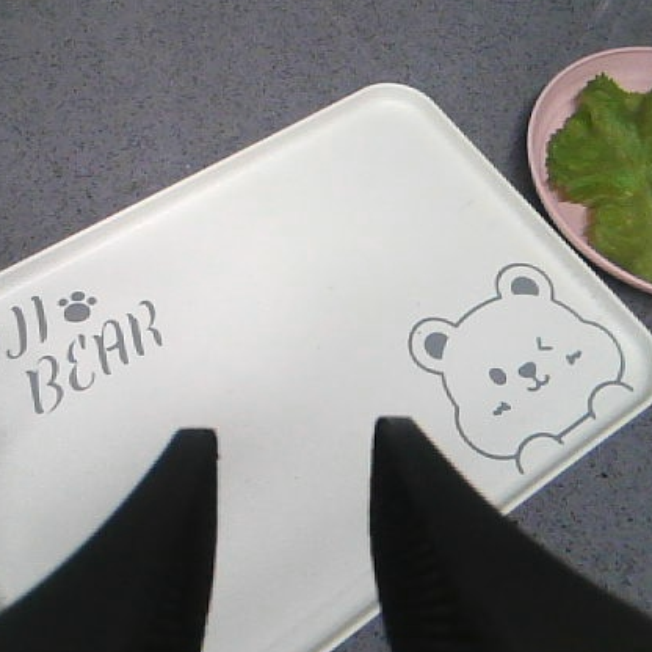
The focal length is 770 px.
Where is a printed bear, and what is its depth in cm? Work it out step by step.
Position in the image: (524, 367)
Edge pixels: (478, 304), (569, 430)
Span in pixels = sqrt((569 - 478)**2 + (430 - 304)**2) = 155 px
Real span ~ 8.5 cm
Distance from the camera = focal length * real span / span in pixels = 770 * 8.5 / 155 = 42.2 cm
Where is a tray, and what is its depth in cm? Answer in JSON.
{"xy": [347, 273], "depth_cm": 45.8}
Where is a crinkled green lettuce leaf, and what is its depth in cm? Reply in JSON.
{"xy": [626, 159], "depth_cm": 48.9}
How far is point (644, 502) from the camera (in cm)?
41.1
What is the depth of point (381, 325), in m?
0.445
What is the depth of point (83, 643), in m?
0.064
